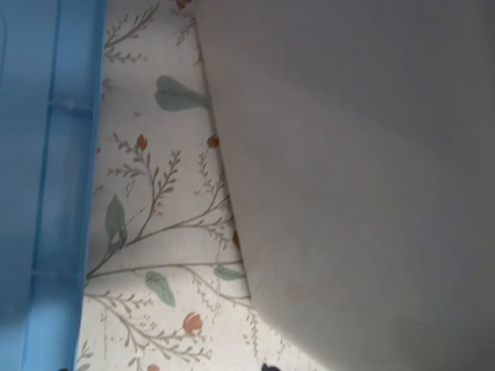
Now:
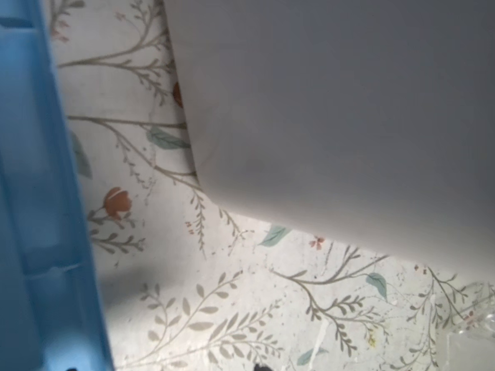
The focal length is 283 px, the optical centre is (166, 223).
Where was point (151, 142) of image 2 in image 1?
[217, 276]
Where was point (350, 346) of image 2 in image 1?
out of view
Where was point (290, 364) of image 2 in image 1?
out of view
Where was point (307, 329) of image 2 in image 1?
out of view
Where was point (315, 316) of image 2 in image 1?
out of view
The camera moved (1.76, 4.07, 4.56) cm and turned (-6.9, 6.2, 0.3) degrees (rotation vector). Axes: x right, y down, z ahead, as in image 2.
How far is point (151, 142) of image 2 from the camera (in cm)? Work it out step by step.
Match in image 1: (217, 276)
Lens distortion: small, but non-square pixels can throw off triangulation
Depth by eye ≈ 11.9 cm
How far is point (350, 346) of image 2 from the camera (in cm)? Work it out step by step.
Match in image 1: out of view, so can't triangulate
Depth by eye ≈ 17.7 cm
